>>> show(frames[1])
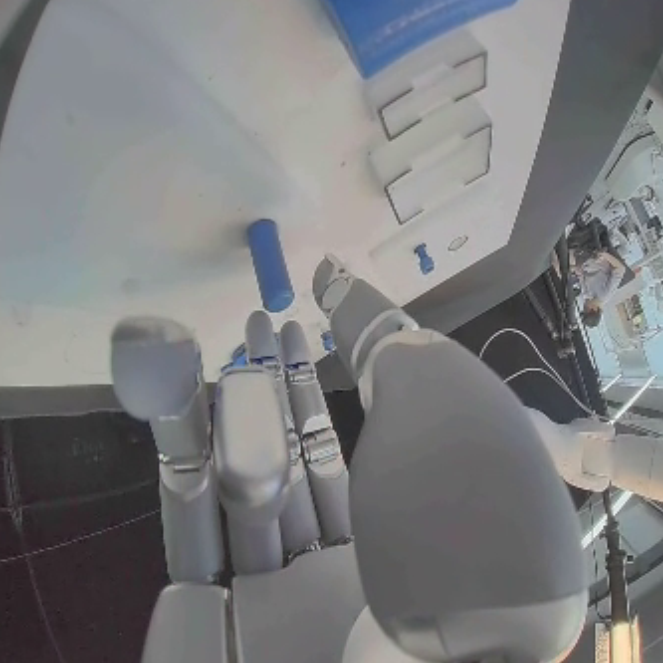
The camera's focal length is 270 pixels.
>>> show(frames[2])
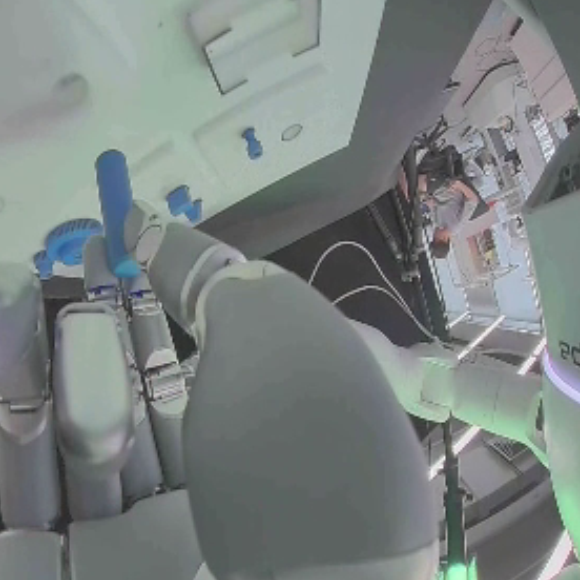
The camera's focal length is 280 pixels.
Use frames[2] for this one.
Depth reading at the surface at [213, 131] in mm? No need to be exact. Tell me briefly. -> The surface at [213, 131] sits about 206 mm away.
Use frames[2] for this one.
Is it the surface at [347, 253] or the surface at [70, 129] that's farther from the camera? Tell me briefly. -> The surface at [347, 253] sits farther back.
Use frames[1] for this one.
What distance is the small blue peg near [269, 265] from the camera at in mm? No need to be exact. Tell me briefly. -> Roughly 128 mm from the viewpoint.
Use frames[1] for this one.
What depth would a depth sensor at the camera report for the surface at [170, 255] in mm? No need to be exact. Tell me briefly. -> 136 mm.
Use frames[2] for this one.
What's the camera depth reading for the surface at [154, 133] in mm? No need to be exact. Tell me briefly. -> 174 mm from the camera.
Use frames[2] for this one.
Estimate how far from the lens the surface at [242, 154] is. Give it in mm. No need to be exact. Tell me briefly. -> Estimated at 256 mm.
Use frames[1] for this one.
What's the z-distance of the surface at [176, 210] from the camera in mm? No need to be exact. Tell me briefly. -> That's 116 mm.
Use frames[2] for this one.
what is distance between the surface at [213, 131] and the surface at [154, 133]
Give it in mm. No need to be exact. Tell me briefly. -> About 48 mm.
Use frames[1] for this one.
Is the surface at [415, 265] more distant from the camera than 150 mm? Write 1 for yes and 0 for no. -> 1
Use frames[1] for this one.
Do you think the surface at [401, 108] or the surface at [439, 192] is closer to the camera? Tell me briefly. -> The surface at [401, 108] is in front.
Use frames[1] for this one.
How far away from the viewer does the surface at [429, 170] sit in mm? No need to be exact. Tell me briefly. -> 135 mm or so.
